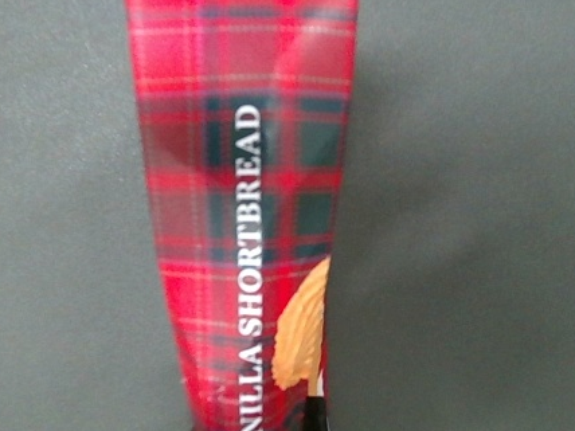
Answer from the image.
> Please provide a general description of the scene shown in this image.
A red tartan package with white lettering that includes the word "SHORTBREAD" lies against a plain grey background. A golden, ridged biscuit is pictured on the packaging, and a small dark object is visible at the bottom edge of the image.
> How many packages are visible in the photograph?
One package.
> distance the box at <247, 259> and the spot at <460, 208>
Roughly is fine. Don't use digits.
thirteen centimetres
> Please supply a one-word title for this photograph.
Shortbread
